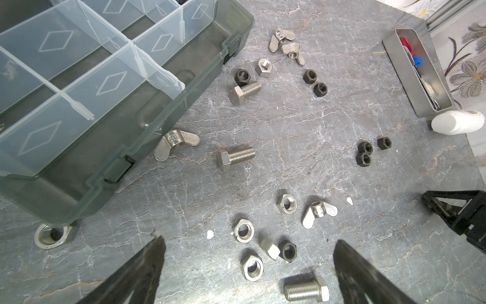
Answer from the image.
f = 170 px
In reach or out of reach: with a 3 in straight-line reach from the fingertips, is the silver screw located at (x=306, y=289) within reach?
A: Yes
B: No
B: No
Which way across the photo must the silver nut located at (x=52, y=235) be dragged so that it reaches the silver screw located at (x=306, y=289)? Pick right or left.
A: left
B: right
B: right
